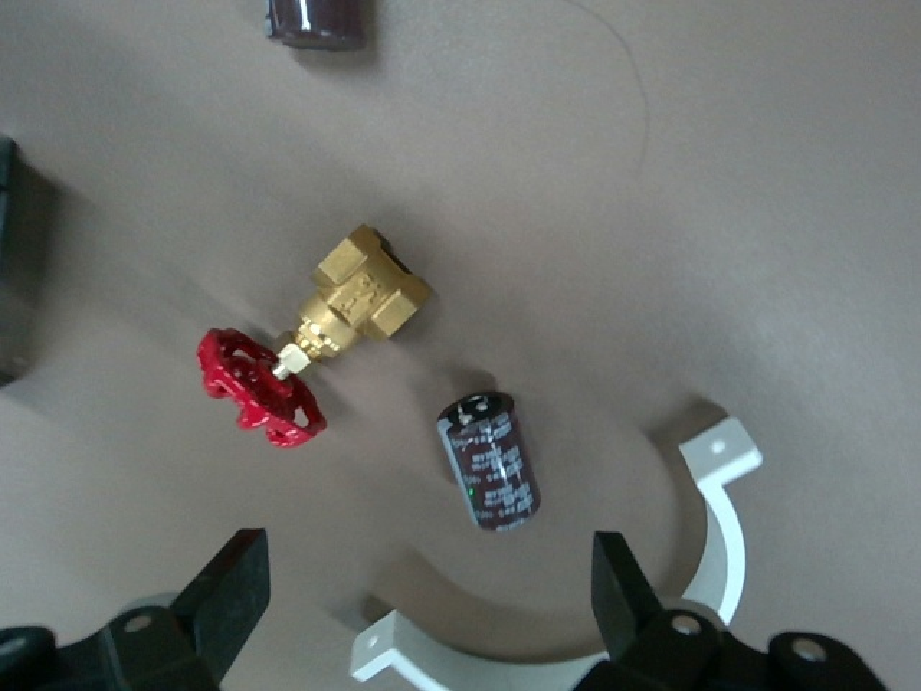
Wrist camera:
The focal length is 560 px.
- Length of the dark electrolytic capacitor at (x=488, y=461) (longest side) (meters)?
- 0.053 meters
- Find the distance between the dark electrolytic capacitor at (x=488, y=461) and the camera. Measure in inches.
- 8.0 inches
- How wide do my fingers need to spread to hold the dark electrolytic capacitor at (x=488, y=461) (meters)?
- 0.028 meters
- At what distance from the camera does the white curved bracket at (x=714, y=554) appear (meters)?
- 0.233 meters
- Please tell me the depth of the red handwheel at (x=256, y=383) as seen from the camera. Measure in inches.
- 7.3 inches
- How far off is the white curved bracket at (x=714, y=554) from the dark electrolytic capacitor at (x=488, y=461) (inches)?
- 4.4 inches
